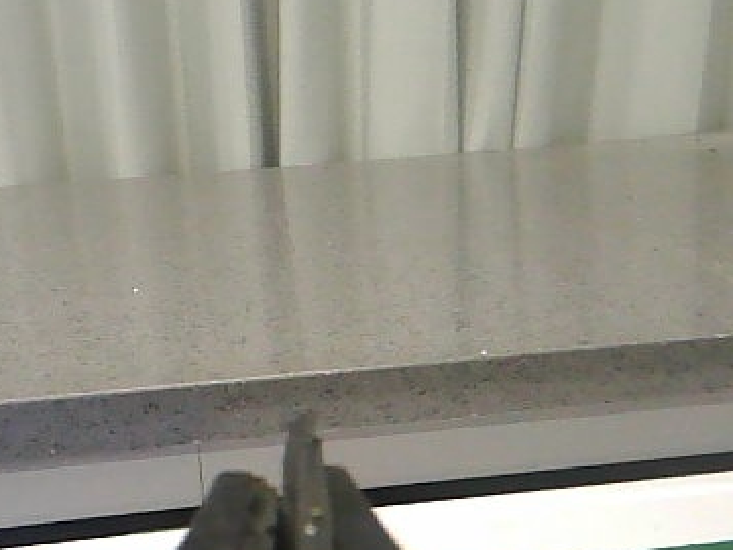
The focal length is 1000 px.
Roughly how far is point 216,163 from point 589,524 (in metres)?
0.72

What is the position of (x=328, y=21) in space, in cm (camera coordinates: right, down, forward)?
(-4.4, -29.1, 115.7)

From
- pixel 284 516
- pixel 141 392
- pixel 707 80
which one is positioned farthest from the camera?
pixel 707 80

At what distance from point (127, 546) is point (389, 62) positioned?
74.3 centimetres

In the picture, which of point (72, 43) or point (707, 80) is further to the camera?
point (707, 80)

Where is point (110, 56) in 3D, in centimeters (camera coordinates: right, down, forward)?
(-28.6, -24.5, 110.7)

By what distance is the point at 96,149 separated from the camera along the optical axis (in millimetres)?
1160

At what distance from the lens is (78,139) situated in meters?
1.16

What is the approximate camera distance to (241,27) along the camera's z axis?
3.701 ft

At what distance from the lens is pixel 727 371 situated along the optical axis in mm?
625

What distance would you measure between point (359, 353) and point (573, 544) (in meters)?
0.16

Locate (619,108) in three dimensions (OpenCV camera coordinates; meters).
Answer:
(0.312, -0.205, 1.281)

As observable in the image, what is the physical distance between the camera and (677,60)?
1.25 meters

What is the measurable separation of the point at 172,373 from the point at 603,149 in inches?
27.94

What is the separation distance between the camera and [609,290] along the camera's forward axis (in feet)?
2.28

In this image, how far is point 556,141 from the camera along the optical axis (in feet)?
4.06

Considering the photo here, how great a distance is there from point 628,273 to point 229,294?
0.29 m

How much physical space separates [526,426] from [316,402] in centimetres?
13.2

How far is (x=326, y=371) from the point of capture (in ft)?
1.93

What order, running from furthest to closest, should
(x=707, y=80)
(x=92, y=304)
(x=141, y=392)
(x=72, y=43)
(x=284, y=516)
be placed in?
1. (x=707, y=80)
2. (x=72, y=43)
3. (x=92, y=304)
4. (x=141, y=392)
5. (x=284, y=516)

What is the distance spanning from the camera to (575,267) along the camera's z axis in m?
0.75

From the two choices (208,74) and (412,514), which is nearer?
(412,514)

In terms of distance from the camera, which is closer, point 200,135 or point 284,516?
point 284,516
